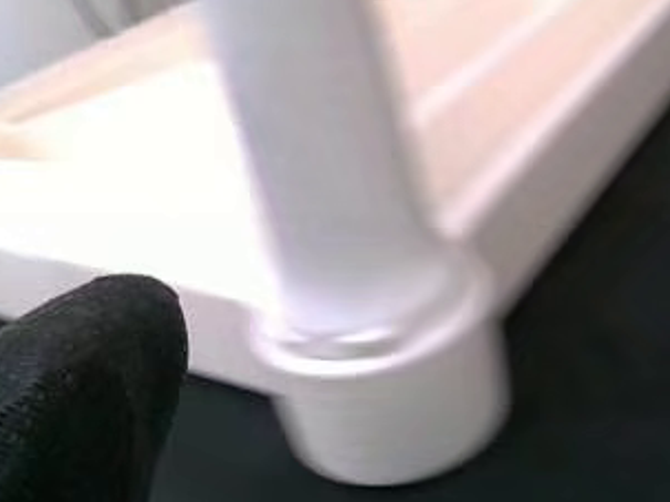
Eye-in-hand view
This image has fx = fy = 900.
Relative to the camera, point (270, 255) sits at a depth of 20.4 cm.
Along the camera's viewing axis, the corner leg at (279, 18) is 17.5 cm out.
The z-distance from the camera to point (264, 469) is 22.8 cm.
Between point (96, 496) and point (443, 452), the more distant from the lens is point (443, 452).
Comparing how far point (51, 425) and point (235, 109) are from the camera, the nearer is point (51, 425).
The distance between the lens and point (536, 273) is 26.8 cm.
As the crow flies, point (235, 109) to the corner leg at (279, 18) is 2.2 cm.
